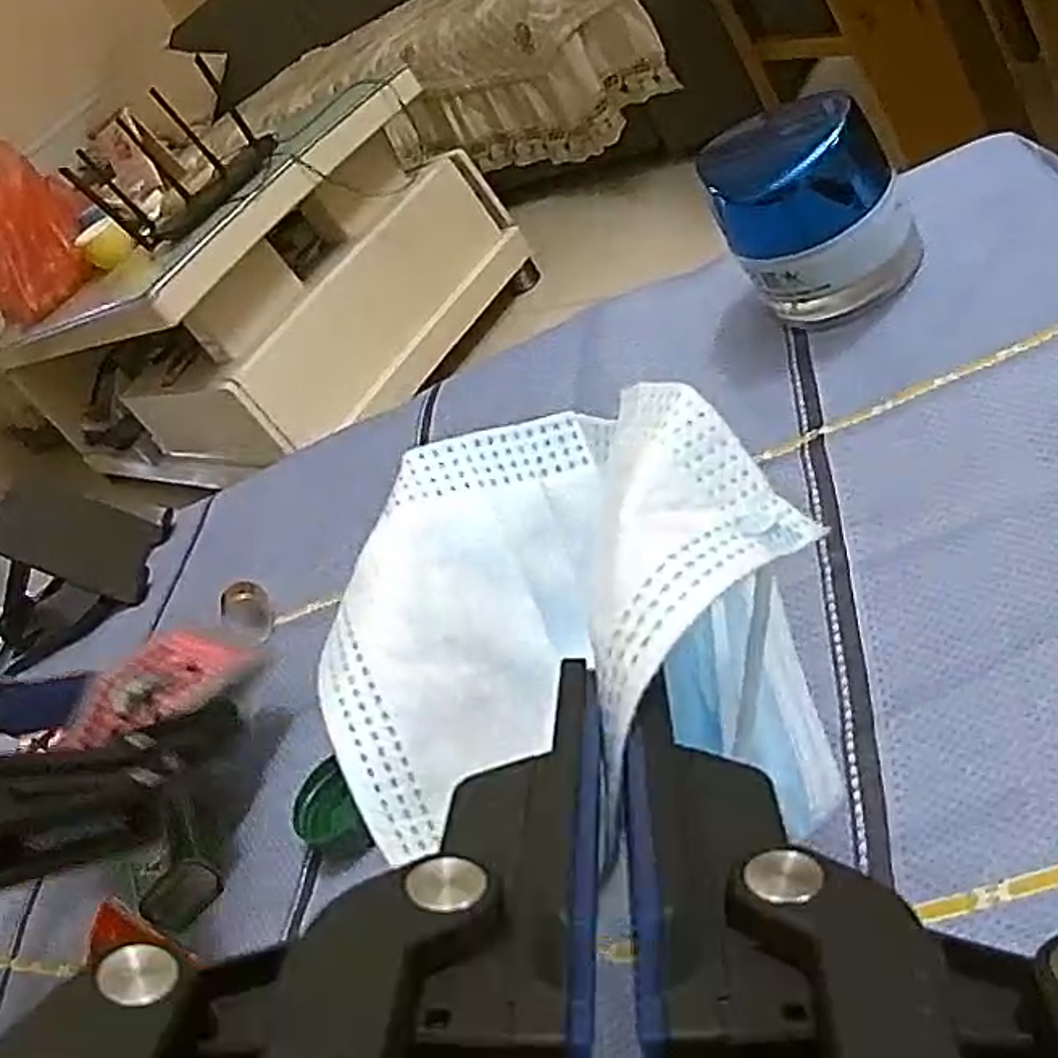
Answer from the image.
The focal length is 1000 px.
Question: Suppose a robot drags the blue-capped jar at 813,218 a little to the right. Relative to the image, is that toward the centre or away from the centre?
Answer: Away from the centre.

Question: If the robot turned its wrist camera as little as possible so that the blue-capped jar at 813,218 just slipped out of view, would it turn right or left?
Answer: Left.

